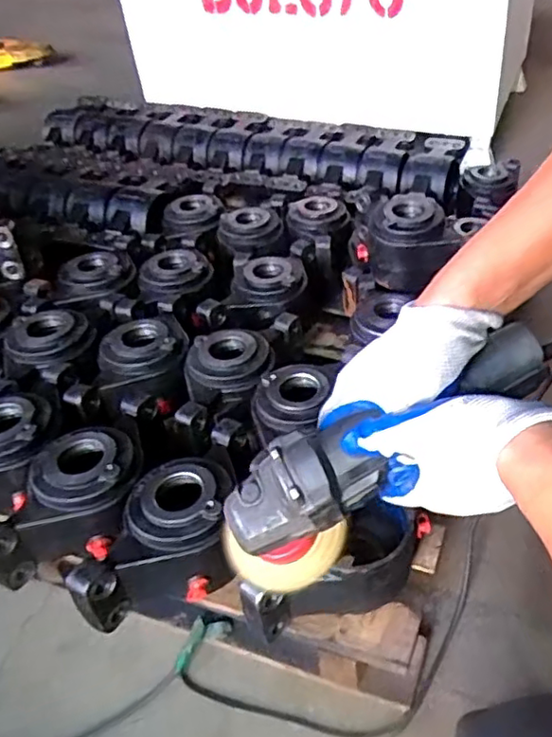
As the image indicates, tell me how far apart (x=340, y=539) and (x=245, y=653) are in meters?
0.264

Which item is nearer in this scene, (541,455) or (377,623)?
(541,455)

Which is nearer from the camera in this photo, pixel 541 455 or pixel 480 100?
pixel 541 455

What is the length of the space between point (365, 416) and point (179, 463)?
0.270 meters

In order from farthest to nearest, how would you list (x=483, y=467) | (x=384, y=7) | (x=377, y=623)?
(x=384, y=7) → (x=377, y=623) → (x=483, y=467)

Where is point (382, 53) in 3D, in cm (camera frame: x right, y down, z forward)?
(28.0, -80.0, 154.8)

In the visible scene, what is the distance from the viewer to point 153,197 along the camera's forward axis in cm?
114.1

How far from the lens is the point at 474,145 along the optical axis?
1584 millimetres

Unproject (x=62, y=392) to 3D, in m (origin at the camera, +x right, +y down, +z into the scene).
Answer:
(-0.242, 0.029, 0.786)

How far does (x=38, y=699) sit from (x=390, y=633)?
0.382 meters

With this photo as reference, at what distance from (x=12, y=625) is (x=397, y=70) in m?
1.470

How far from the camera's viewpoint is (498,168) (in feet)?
3.754

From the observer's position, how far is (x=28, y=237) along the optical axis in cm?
110.3

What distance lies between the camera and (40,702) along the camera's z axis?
2.262 feet

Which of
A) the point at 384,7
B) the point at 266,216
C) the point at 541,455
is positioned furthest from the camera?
the point at 384,7

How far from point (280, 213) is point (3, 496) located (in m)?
0.627

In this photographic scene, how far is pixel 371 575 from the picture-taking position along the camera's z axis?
0.542m

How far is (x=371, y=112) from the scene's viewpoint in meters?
1.647

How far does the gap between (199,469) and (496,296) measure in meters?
0.356

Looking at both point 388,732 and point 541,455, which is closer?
point 541,455

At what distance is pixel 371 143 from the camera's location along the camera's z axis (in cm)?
125.4

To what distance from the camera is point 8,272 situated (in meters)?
0.958

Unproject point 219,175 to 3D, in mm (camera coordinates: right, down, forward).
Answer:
(-102, -392, 1296)
